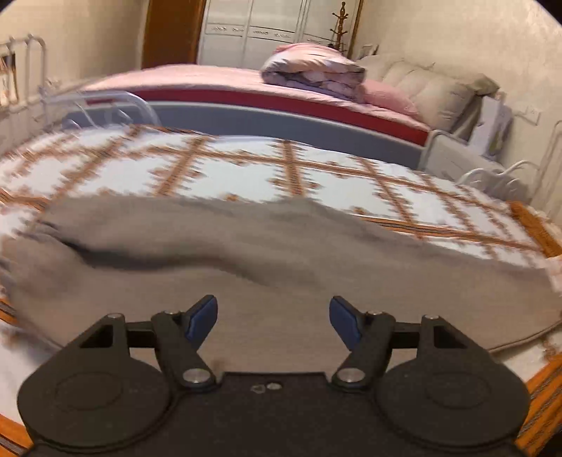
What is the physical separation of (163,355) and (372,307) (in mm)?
221

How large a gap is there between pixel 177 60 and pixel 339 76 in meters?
3.27

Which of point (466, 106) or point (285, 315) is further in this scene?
point (466, 106)

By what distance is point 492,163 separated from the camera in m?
0.85

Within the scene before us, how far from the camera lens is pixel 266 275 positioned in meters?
0.25

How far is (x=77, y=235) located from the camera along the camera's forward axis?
7.93 inches

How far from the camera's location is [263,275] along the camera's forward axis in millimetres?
248

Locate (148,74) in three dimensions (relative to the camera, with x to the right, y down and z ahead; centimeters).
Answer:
(-77.0, -99.9, 122.9)

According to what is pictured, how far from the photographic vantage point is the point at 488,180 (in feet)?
2.53

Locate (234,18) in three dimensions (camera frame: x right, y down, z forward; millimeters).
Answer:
(-556, -3022, 2615)

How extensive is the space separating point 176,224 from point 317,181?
285 mm

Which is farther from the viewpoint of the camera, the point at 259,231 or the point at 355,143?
the point at 355,143

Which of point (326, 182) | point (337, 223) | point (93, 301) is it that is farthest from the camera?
point (326, 182)

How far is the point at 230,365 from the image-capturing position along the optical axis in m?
0.17

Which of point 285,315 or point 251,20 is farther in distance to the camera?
point 251,20

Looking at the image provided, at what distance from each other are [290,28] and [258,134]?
296.6 cm

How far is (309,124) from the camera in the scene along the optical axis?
1.08 meters

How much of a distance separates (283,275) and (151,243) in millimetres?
132

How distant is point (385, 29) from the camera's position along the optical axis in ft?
6.82

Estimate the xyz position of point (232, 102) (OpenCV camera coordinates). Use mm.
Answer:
(-187, -606, 1048)

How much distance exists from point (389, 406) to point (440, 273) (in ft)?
1.08

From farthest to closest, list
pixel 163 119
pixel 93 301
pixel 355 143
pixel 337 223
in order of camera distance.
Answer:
pixel 355 143 > pixel 163 119 > pixel 337 223 > pixel 93 301

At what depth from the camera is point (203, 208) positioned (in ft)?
0.99
